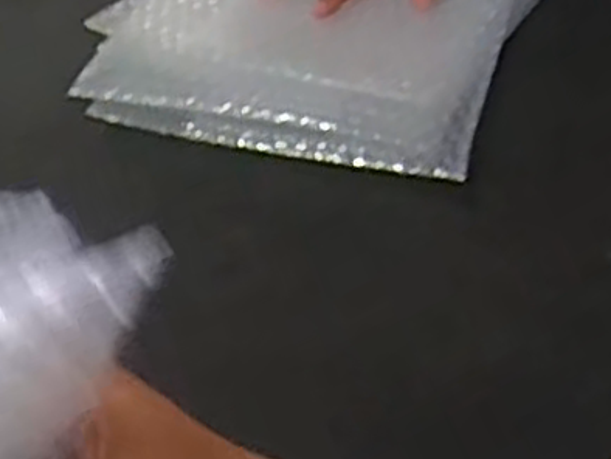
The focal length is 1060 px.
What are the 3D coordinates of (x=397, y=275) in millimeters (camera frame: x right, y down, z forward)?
(51, 25, 596)

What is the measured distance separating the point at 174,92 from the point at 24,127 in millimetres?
99

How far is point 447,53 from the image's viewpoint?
68.1cm

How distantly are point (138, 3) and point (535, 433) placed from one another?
1.291ft

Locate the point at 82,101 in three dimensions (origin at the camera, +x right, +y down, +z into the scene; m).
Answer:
(-0.141, -0.081, 0.669)

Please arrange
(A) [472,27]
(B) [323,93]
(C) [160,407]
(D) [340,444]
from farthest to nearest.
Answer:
1. (A) [472,27]
2. (B) [323,93]
3. (D) [340,444]
4. (C) [160,407]

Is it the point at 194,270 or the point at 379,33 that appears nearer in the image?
the point at 194,270

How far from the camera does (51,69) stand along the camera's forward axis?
701 mm

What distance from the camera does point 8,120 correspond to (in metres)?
0.675

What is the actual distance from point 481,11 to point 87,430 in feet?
1.546

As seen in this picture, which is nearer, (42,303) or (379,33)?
(42,303)

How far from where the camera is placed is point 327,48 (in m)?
0.682

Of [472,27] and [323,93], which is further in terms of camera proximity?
[472,27]

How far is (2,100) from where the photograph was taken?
27.07 inches

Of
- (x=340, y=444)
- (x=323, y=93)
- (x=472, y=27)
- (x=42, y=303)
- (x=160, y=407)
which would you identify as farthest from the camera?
(x=472, y=27)

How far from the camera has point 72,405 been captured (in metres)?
0.310

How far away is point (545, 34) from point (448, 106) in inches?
5.04

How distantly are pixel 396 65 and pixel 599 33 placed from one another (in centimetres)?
15.3

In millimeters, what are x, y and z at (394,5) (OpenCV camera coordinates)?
(60, -151, 714)

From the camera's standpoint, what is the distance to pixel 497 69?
0.700 m

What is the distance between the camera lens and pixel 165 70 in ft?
2.204

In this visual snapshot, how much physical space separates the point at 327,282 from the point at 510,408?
127 mm

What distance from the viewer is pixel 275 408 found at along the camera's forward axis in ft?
1.923
